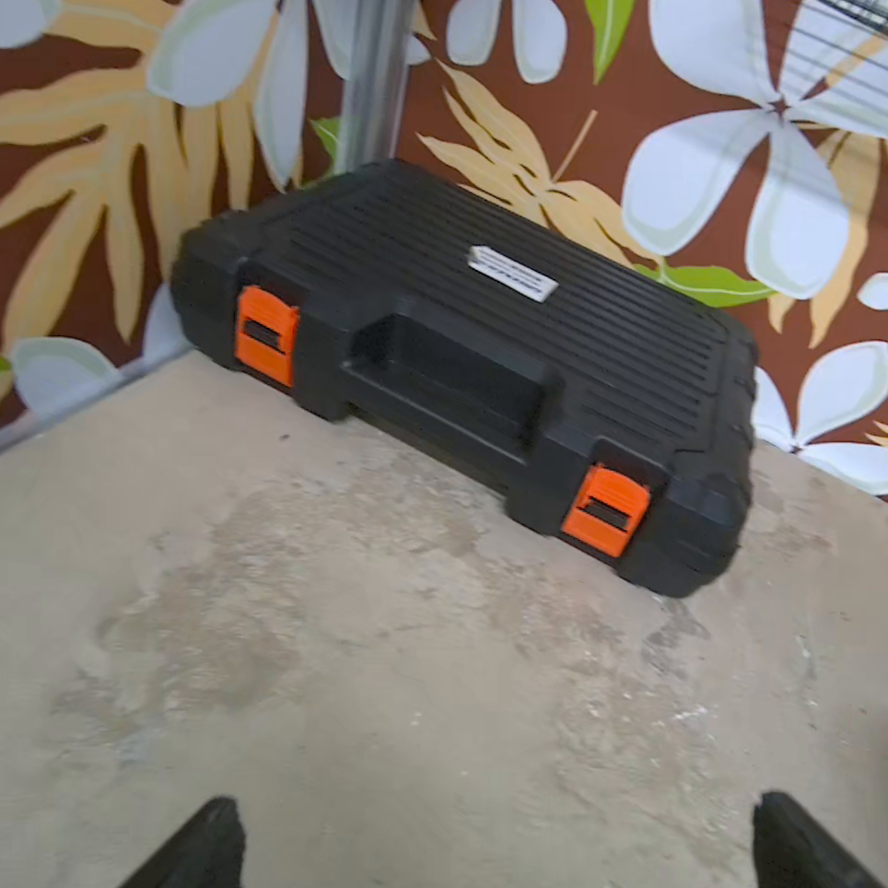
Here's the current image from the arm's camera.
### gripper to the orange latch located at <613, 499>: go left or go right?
right

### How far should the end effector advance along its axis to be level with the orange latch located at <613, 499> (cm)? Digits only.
23.5

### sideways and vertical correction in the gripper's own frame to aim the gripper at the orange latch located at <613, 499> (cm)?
5.9 to the right, 7.4 down

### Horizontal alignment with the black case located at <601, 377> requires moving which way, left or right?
right

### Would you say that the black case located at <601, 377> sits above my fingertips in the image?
yes

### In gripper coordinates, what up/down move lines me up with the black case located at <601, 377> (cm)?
3.1 down

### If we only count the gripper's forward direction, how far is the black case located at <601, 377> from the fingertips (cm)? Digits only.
30.4

